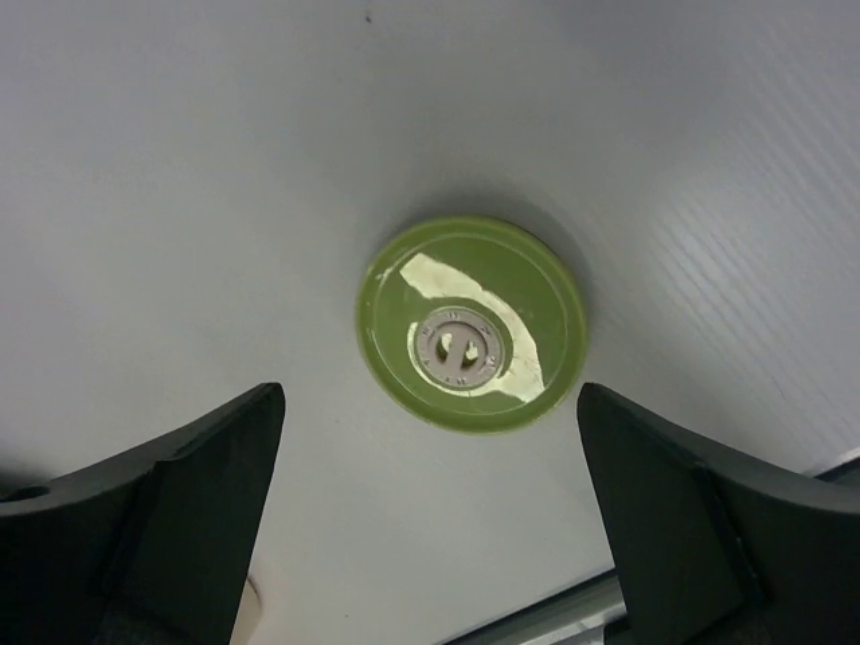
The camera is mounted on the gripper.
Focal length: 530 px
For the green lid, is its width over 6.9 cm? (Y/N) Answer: Y
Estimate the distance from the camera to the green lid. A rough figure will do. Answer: About 26 cm
